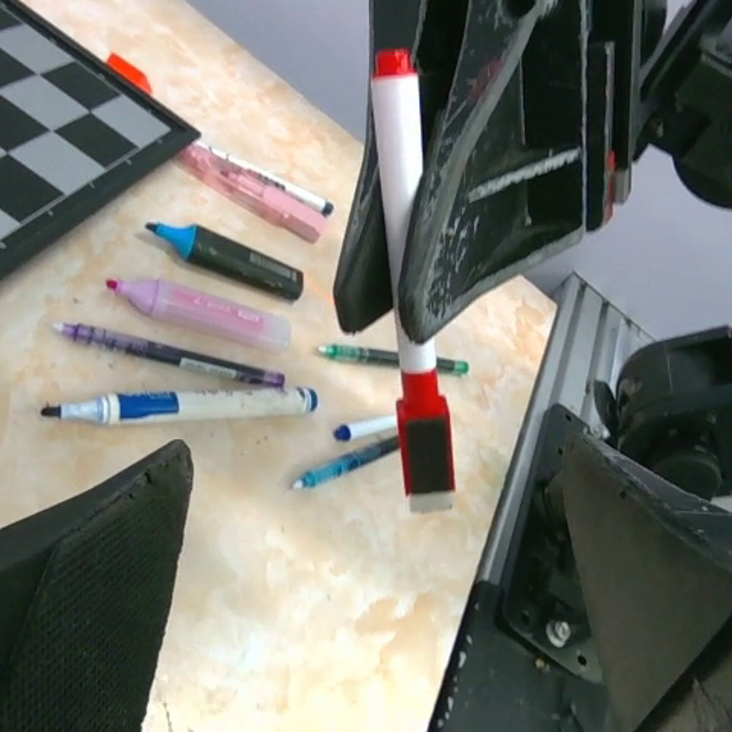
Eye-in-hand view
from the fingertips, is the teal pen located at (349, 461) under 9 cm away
no
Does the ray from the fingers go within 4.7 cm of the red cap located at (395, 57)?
no
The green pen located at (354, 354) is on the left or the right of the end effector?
left
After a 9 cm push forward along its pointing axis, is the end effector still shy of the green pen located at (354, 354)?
yes
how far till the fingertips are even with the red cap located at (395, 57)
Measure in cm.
5.8
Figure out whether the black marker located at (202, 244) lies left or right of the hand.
left
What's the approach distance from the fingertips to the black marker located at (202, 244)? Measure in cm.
22.2
